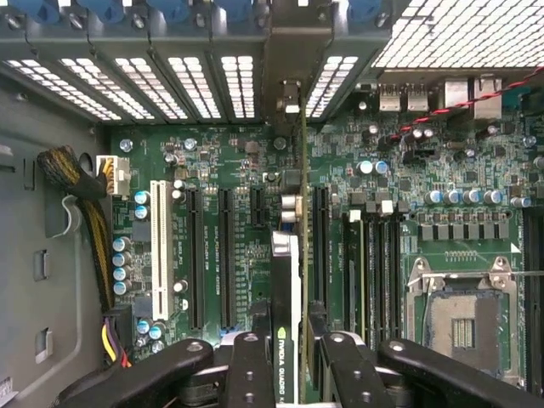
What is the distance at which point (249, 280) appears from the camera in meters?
0.22

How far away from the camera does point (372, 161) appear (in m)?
0.22

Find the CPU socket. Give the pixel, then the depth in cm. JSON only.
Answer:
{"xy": [463, 315], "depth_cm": 22.3}

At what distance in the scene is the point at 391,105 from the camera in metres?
0.21

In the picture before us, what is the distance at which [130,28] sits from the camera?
0.361 feet

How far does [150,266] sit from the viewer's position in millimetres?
217

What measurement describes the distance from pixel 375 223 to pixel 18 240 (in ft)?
0.63

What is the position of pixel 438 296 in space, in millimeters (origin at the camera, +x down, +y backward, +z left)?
(59, -222, -112)

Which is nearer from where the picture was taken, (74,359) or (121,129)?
(74,359)

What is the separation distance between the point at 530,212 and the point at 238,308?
20.7 cm

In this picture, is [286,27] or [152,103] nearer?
[286,27]

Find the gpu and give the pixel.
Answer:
(288,281)

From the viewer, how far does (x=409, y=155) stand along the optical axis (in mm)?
220

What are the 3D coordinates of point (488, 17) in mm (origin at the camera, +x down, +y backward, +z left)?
(-80, -138, -91)

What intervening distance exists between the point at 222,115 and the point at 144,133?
56 millimetres

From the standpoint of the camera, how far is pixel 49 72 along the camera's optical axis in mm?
134

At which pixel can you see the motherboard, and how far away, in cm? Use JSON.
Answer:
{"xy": [408, 170], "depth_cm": 22.4}

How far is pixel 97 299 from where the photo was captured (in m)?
0.21

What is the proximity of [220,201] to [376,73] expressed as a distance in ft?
0.40

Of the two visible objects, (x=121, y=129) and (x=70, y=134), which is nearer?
(x=70, y=134)
